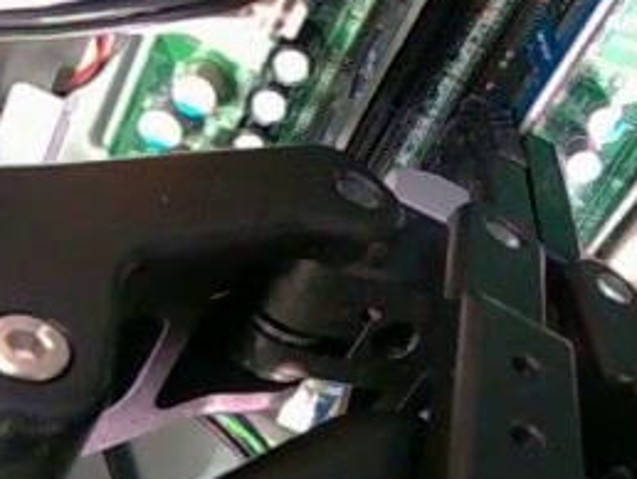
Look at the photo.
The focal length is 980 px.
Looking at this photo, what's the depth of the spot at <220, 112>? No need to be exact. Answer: 18 cm
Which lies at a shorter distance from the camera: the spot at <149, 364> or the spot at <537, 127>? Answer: the spot at <149, 364>
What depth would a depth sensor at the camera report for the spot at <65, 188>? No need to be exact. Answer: 10 cm
